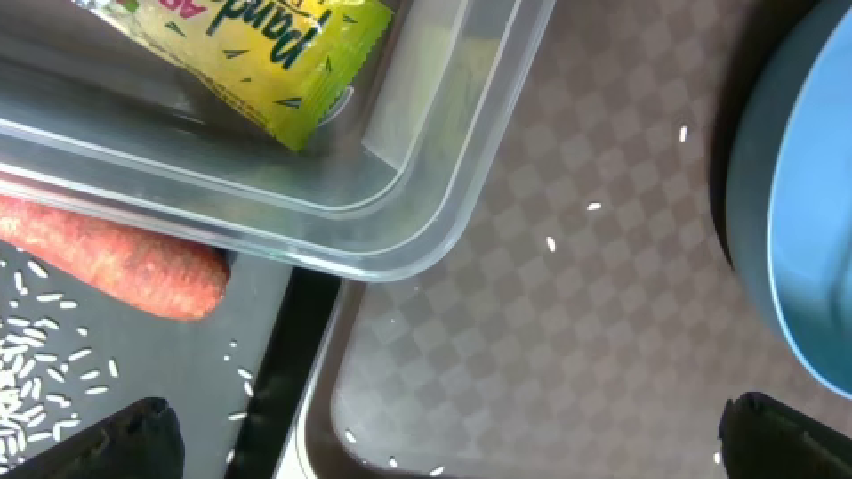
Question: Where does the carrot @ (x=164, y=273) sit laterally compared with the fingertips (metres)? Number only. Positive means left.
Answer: +0.085

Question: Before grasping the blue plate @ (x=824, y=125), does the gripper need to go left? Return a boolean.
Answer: False

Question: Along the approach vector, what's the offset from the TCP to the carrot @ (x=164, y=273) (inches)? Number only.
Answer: 3.1

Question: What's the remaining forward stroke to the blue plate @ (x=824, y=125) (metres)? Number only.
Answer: 0.190

